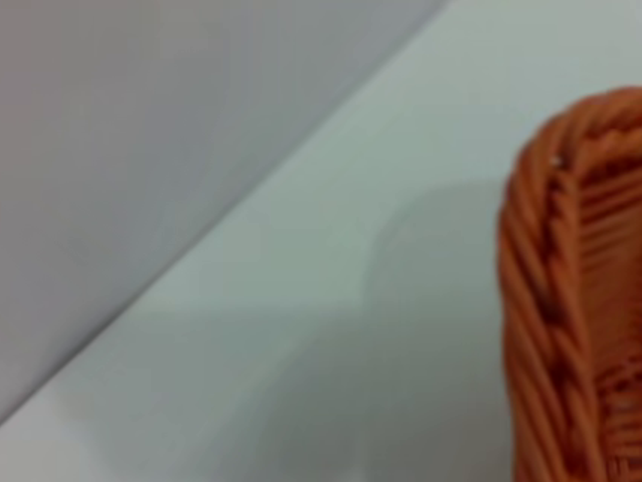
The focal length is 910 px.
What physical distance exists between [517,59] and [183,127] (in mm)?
138

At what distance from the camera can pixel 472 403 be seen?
0.296 metres

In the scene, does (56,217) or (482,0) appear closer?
(56,217)

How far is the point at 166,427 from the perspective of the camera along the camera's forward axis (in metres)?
0.305

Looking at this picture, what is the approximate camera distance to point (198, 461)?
0.299 meters

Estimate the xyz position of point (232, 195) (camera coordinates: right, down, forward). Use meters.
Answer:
(-0.032, -0.016, 0.329)

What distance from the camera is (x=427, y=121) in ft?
1.116

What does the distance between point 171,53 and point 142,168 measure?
0.041 metres

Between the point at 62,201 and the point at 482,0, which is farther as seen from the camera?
the point at 482,0

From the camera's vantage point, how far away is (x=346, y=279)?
318 mm

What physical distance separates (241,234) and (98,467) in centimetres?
9.5

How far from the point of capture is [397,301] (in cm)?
31.2

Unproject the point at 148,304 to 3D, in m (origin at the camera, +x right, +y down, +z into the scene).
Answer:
(-0.061, 0.023, 0.324)

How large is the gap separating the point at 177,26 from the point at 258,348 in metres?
0.117

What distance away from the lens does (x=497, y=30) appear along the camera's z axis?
35.3cm

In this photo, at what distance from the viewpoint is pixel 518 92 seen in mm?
340

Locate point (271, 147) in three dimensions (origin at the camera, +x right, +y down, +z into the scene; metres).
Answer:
(-0.018, -0.034, 0.329)

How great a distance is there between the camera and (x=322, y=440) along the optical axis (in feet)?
0.971

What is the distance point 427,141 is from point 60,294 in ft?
0.464

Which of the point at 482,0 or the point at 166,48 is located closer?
the point at 166,48
